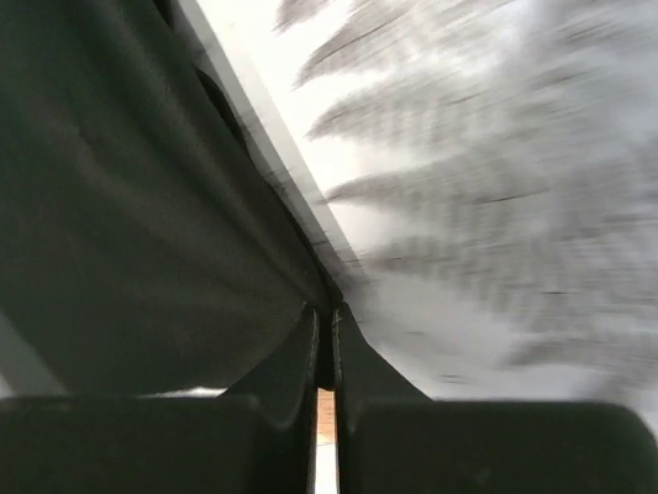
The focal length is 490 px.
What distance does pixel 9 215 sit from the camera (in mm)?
238

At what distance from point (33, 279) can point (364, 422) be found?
0.28 metres

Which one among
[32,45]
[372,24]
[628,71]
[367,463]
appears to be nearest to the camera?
[367,463]

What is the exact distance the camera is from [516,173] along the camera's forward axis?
10.5 cm

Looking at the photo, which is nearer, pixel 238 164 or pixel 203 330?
pixel 238 164

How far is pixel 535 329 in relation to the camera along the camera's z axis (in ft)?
0.39

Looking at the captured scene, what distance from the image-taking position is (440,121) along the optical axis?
108mm

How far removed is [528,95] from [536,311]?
0.170 feet

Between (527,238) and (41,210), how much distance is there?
8.19 inches

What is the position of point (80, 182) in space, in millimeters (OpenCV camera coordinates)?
(-99, -26, 192)

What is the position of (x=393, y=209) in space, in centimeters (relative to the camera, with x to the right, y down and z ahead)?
(1.7, -1.0, 12.6)

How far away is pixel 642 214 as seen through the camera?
0.312ft

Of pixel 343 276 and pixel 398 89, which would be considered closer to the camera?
pixel 398 89

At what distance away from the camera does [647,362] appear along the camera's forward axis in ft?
0.36

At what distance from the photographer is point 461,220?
11.7cm

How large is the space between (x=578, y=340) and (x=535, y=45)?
6.8 centimetres

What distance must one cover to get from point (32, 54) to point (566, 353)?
0.640 feet

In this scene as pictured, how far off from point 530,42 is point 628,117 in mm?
23

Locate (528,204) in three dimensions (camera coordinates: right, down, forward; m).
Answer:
(0.044, -0.009, 0.106)

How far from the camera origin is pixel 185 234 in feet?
0.56

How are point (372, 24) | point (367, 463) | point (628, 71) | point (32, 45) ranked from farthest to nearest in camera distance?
point (32, 45) > point (372, 24) > point (628, 71) > point (367, 463)

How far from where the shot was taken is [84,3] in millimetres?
143

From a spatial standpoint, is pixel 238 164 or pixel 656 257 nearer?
pixel 656 257
